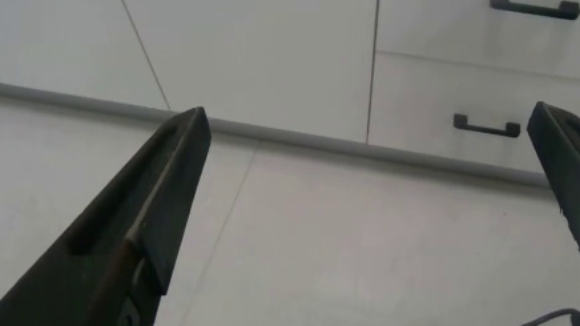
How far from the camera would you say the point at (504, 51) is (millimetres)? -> 546 millimetres
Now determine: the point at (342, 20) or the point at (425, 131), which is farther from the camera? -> the point at (425, 131)
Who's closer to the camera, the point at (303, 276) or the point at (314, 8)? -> the point at (314, 8)
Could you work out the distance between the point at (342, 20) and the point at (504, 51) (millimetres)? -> 223 millimetres
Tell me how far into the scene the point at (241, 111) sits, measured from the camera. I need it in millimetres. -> 801 millimetres
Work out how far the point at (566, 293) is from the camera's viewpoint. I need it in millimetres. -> 686 millimetres
